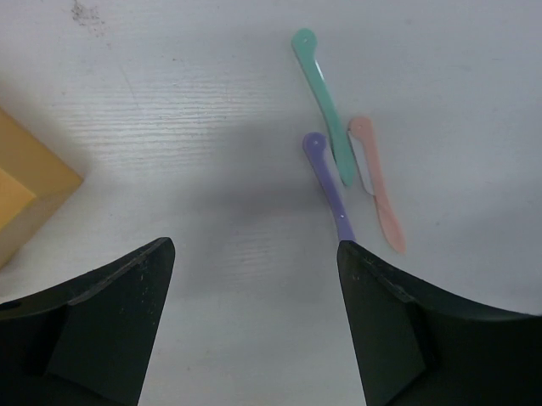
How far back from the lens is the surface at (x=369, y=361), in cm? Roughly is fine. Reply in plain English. Looking through the camera, the surface at (x=369, y=361) is about 10 centimetres away.
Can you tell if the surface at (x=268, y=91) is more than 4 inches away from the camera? yes
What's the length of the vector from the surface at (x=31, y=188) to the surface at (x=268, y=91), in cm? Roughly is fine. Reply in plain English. The 3D distance between the surface at (x=31, y=188) and the surface at (x=268, y=91) comes to 14 centimetres.
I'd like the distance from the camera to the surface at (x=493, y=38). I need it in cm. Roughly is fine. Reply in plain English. Looking through the camera, the surface at (x=493, y=38) is about 22 centimetres away.
